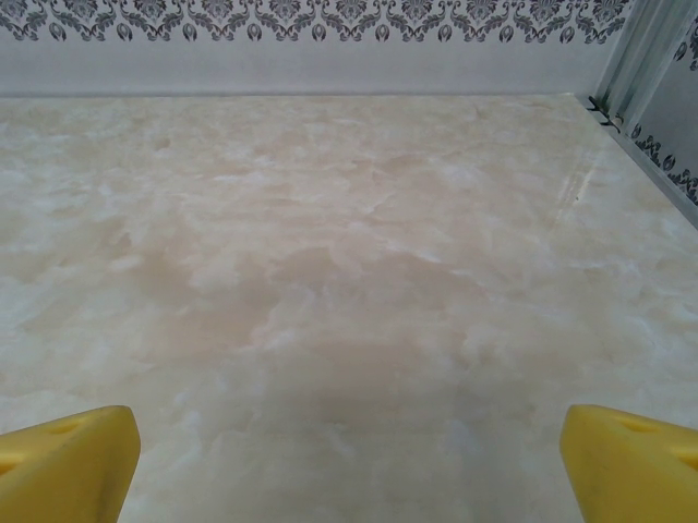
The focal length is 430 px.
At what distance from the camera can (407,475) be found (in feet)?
0.558

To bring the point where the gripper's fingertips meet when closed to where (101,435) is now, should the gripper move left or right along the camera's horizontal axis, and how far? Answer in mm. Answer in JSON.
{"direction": "left", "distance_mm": 48}

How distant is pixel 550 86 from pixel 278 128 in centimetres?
29.2

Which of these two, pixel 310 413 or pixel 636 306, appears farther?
pixel 636 306

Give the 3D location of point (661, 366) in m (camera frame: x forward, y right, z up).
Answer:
(0.207, 0.152, -0.049)

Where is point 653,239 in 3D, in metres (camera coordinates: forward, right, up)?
(0.271, 0.195, 0.017)

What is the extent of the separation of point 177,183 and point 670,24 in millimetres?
446

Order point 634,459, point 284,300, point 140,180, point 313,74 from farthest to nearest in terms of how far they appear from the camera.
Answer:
1. point 313,74
2. point 140,180
3. point 284,300
4. point 634,459

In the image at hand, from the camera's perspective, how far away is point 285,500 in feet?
0.535

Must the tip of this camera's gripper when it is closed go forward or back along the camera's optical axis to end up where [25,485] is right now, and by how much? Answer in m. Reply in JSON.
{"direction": "back", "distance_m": 0.029}

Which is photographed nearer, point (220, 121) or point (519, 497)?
point (519, 497)

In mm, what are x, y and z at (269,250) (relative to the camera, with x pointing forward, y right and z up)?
(257, -47, 10)

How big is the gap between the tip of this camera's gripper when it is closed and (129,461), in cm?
4.8

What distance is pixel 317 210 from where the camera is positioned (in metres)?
0.283

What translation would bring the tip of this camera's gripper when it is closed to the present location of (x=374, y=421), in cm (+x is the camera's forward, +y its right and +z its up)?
(9.2, 1.0, -3.2)

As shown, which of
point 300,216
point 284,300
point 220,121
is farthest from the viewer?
point 220,121

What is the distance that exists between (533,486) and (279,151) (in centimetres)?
27.1

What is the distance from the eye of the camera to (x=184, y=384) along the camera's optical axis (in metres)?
0.195

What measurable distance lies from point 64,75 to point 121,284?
0.305m

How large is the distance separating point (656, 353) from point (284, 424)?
7.28 inches

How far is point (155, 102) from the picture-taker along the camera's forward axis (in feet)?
1.256

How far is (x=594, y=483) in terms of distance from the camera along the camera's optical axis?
0.083 metres

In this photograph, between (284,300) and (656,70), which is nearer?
(284,300)

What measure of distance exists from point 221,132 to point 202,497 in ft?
0.909

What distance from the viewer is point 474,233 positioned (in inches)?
10.67

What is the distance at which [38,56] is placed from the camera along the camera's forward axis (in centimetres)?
40.2

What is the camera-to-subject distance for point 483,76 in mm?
436
